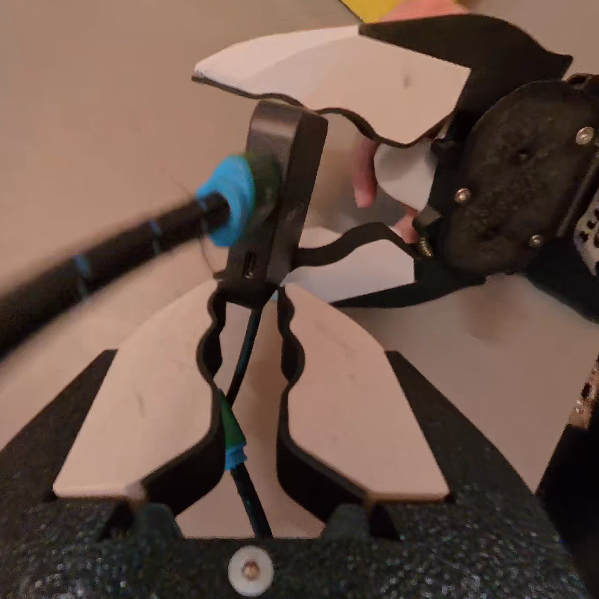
Tell me the distance between the switch at pixel x=285, y=187 and the grey table at pixel x=28, y=68. In m, please. -> 0.265 meters
Hey, which is nearer the camera, the grey table at pixel x=28, y=68 or the switch at pixel x=285, y=187? -> The switch
What's the camera depth reading for the spot at pixel x=507, y=138 (m)? -> 0.146 meters
Distance of the spot at pixel x=114, y=72 from the lens (m)? -> 0.256 meters
